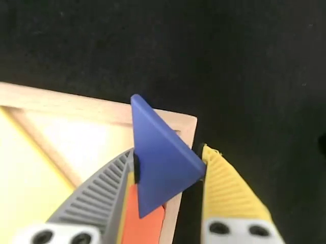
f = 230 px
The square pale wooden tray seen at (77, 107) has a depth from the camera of 12.7 cm.
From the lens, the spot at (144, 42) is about 13.6 cm away.
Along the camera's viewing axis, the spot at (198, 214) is 17.1 cm out.
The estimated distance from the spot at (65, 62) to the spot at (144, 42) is 4.6 cm.
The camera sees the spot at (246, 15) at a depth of 16.0 cm.
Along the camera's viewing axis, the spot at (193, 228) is 17.1 cm out.
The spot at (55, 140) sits 12.7 cm from the camera.
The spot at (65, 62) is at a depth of 12.3 cm.
